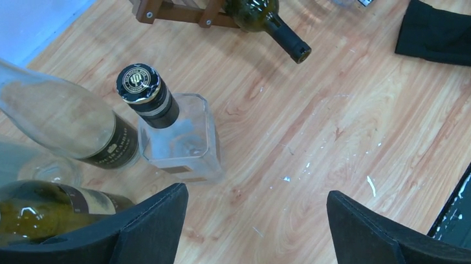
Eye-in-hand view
Is the labelled bottle near (59,113) closer to the camera or farther from it than the green wine bottle near (253,13)?
=> Closer
Find the labelled bottle near (59,113) in the image. Is the green wine bottle near (253,13) to the right or left of it?
=> Right
To land on the labelled bottle near (59,113), should the green wine bottle near (253,13) move up or down on screen?
=> Down
